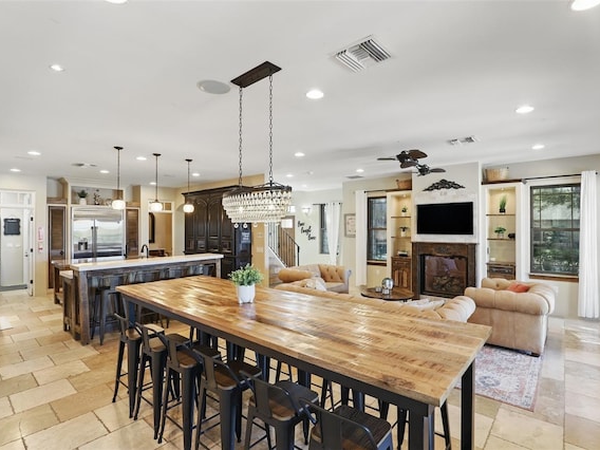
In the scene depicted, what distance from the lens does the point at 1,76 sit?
2749 mm

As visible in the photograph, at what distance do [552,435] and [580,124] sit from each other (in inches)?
135

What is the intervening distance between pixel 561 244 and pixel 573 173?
127 centimetres

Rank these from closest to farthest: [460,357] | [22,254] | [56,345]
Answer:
[460,357], [56,345], [22,254]

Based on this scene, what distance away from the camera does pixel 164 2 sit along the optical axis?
184cm

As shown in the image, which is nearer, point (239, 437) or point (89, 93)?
point (239, 437)

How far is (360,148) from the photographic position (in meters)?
5.15

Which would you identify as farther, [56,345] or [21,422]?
[56,345]

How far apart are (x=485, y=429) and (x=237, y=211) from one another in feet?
9.35

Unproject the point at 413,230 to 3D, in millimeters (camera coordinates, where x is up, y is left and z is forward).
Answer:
(-127, -2461, 7065)

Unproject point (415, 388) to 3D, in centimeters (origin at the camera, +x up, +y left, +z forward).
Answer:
(-66, -47, 133)

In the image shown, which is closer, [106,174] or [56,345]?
[56,345]

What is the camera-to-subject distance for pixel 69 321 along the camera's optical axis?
5.04 metres

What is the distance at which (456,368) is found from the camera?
1.51 meters

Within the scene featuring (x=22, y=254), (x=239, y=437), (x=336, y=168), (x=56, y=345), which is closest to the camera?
(x=239, y=437)

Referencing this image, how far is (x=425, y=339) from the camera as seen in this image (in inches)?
73.9

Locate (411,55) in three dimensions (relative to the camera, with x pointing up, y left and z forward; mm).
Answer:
(1204, -795, 2327)

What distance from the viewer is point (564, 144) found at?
4.76 metres

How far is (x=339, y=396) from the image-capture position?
3.16m

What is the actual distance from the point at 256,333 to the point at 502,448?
2.01 meters

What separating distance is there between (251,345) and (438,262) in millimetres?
5805

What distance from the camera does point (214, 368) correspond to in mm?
2312

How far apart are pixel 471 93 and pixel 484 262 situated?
4.38 meters
